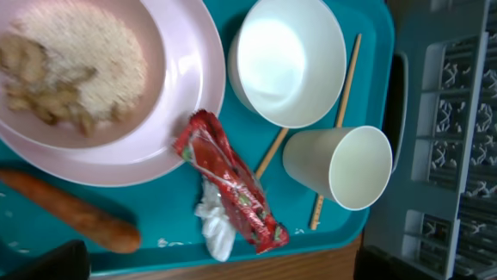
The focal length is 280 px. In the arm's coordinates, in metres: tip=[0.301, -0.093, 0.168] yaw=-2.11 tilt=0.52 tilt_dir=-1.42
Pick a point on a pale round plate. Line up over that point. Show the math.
Pale round plate: pixel (134, 160)
Spot straight below the gripper: (146, 171)
Gap right in the picture ≈ -0.008 m
Gap up in the picture ≈ 0.007 m
Picture right, in the arm's axes = (cos(yaw), sin(yaw)) = (cos(-2.11), sin(-2.11)) = (-0.513, -0.858)
Picture up, in the arm's axes = (-sin(yaw), cos(yaw)) = (0.858, -0.513)
Move = gap right × picture right + gap up × picture up = -0.008 × (-0.513, -0.858) + 0.007 × (0.858, -0.513) = (0.010, 0.003) m
Target = tip + move = (0.301, -0.093) + (0.010, 0.003) = (0.311, -0.090) m
Distance to move = √(0.010² + 0.003²) = 0.010 m
Lined up before the move (within 0.02 m)? 0.010 < 0.02, so yes
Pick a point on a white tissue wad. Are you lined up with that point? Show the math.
White tissue wad: pixel (218, 231)
Spot straight below the gripper: (146, 171)
Gap right in the picture ≈ 0.064 m
Gap up in the picture ≈ -0.060 m
Picture right, in the arm's axes = (cos(yaw), sin(yaw)) = (cos(-2.11), sin(-2.11)) = (-0.513, -0.858)
Picture up, in the arm's axes = (-sin(yaw), cos(yaw)) = (0.858, -0.513)
Move = gap right × picture right + gap up × picture up = 0.064 × (-0.513, -0.858) + (-0.060) × (0.858, -0.513) = (-0.084, -0.024) m
Target = tip + move = (0.301, -0.093) + (-0.084, -0.024) = (0.217, -0.117) m
Distance to move = √((-0.084)² + (-0.024)²) = 0.087 m
Lined up (within 0.02 m)? 0.087 ≥ 0.02, so no
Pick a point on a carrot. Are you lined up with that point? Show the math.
Carrot: pixel (112, 233)
Spot straight below the gripper: (146, 171)
Gap right in the picture ≈ -0.030 m
Gap up in the picture ≈ -0.048 m
Picture right, in the arm's axes = (cos(yaw), sin(yaw)) = (cos(-2.11), sin(-2.11)) = (-0.513, -0.858)
Picture up, in the arm's axes = (-sin(yaw), cos(yaw)) = (0.858, -0.513)
Move = gap right × picture right + gap up × picture up = -0.030 × (-0.513, -0.858) + (-0.048) × (0.858, -0.513) = (-0.026, 0.050) m
Target = tip + move = (0.301, -0.093) + (-0.026, 0.050) = (0.275, -0.043) m
Distance to move = √((-0.026)² + 0.050²) = 0.056 m
Lined up (within 0.02 m)? 0.056 ≥ 0.02, so no
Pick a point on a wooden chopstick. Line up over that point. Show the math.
Wooden chopstick: pixel (318, 206)
Spot straight below the gripper: (146, 171)
Gap right in the picture ≈ 0.205 m
Gap up in the picture ≈ -0.059 m
Picture right, in the arm's axes = (cos(yaw), sin(yaw)) = (cos(-2.11), sin(-2.11)) = (-0.513, -0.858)
Picture up, in the arm's axes = (-sin(yaw), cos(yaw)) = (0.858, -0.513)
Move = gap right × picture right + gap up × picture up = 0.205 × (-0.513, -0.858) + (-0.059) × (0.858, -0.513) = (-0.156, -0.146) m
Target = tip + move = (0.301, -0.093) + (-0.156, -0.146) = (0.145, -0.239) m
Distance to move = √((-0.156)² + (-0.146)²) = 0.214 m
Lined up before the move (within 0.02 m)? 0.214 ≥ 0.02, so no
